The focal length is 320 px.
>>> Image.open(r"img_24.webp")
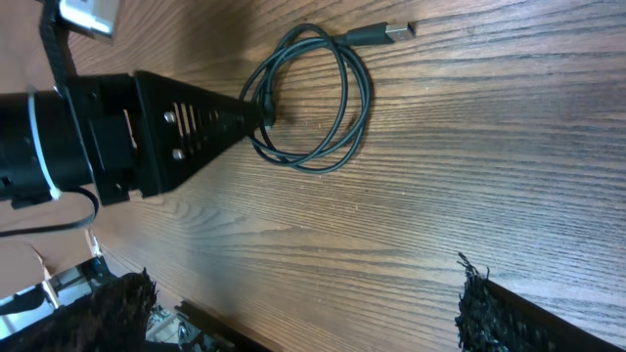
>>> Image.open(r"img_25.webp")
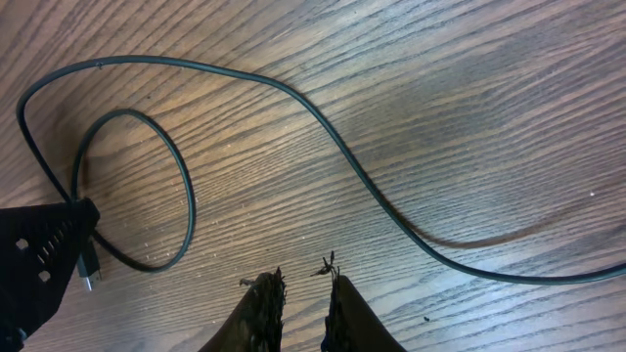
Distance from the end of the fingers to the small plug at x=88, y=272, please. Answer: Approx. 24.1 centimetres.
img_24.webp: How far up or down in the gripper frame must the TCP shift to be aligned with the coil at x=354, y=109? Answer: 2.1 centimetres up.
